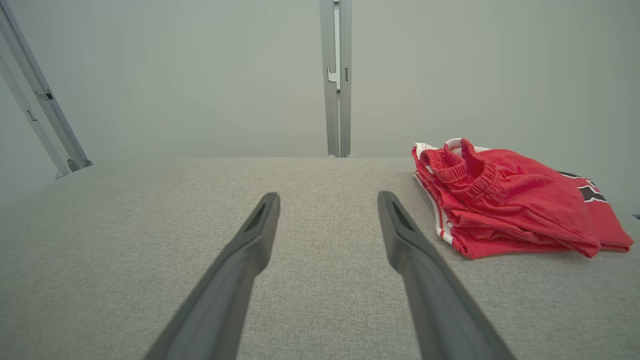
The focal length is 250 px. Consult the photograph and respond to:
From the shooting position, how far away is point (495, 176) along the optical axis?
0.842ft

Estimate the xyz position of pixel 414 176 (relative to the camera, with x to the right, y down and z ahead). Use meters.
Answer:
(0.157, -0.004, 0.411)

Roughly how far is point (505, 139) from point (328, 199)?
67.3 cm

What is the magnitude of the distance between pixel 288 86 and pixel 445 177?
58.0 cm

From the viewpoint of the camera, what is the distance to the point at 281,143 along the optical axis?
2.718ft

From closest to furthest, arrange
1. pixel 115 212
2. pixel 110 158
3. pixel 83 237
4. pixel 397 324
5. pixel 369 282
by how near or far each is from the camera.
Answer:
1. pixel 397 324
2. pixel 369 282
3. pixel 83 237
4. pixel 115 212
5. pixel 110 158

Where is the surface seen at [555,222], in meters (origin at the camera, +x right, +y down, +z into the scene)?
(0.234, 0.044, 0.238)

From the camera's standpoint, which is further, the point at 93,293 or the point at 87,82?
the point at 87,82

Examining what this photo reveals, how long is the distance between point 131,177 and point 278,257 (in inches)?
15.44

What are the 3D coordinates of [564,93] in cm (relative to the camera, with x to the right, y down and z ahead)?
(66.8, -23.4, 64.7)

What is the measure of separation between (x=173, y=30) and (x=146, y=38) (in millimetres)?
95

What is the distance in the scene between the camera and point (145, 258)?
0.926 ft

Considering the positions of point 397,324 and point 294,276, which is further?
point 294,276

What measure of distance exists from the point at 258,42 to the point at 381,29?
0.34 metres

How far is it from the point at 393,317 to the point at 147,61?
3.066 feet

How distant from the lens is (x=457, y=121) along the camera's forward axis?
722 millimetres

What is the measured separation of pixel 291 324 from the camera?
0.21 m

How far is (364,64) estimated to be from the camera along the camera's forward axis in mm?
681

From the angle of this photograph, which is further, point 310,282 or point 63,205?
point 63,205

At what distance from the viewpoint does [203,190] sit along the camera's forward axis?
405 mm

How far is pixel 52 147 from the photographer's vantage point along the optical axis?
0.81m

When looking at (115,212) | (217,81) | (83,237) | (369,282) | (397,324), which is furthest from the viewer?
(217,81)

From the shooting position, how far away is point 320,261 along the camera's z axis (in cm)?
26.4
